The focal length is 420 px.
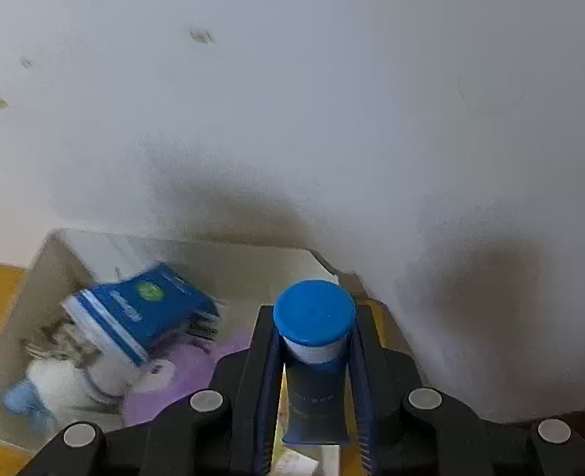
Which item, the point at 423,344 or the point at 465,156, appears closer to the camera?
the point at 465,156

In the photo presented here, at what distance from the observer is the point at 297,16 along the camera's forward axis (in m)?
0.22

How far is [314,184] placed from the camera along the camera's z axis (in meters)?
0.31

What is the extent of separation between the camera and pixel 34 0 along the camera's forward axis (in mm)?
207

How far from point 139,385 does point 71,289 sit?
153 millimetres

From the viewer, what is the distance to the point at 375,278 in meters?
0.39

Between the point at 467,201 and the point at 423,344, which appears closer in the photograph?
the point at 467,201

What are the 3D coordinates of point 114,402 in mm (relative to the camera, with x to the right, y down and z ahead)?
(-137, 129, 289)

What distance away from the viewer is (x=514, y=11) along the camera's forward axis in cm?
20.3

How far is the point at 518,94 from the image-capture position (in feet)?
0.80

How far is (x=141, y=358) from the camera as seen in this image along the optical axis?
0.921 feet

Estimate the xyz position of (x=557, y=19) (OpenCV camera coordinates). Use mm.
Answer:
(166, -134, 201)

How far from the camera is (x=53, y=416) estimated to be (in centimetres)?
27.1

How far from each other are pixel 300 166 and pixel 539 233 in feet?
0.74

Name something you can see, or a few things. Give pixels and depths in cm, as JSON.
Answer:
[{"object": "blue box", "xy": [139, 314], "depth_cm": 29.7}, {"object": "white bin", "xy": [1, 375], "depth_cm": 26.4}, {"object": "purple plush", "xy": [180, 383], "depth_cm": 26.9}, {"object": "blue tube", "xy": [314, 355], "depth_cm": 9.2}]

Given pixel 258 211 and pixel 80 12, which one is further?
pixel 258 211

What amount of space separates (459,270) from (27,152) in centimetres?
39.7

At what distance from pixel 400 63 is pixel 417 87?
20 millimetres
